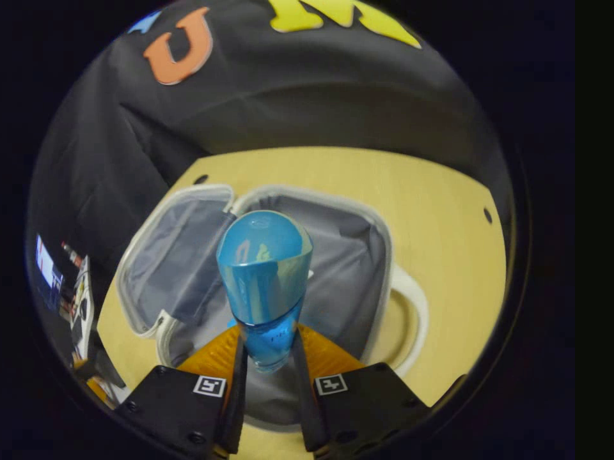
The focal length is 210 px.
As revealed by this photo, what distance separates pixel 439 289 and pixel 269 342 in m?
0.28

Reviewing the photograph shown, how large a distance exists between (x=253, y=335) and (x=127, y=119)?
2.297 ft

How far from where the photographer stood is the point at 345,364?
0.09 m

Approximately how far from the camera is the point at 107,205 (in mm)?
528

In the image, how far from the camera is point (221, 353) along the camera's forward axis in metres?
0.09

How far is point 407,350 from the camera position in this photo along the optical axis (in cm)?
22.0

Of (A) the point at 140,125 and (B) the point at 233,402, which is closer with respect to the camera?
(B) the point at 233,402

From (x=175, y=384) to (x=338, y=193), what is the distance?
1.387 feet

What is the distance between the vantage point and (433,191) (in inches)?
15.28

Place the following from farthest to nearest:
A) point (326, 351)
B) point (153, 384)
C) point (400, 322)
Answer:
point (400, 322) > point (326, 351) > point (153, 384)

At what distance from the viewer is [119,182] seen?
0.50 meters

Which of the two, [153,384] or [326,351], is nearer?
[153,384]

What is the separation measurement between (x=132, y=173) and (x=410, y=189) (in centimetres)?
81.3

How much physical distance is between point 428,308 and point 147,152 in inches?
33.09

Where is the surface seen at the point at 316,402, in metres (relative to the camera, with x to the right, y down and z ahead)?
(0.009, 0.075, 0.055)

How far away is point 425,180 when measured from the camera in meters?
0.41

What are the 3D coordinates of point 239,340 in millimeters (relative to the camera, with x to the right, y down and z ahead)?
(-37, 75, 104)

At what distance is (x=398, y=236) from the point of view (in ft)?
1.11

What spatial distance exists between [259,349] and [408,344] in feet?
0.78

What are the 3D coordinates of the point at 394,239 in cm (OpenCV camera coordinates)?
(15.0, 1.4, 33.5)

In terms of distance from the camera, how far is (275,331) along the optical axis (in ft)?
0.29

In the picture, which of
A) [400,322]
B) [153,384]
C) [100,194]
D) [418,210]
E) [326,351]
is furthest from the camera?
[100,194]

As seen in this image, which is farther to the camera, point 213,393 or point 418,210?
point 418,210
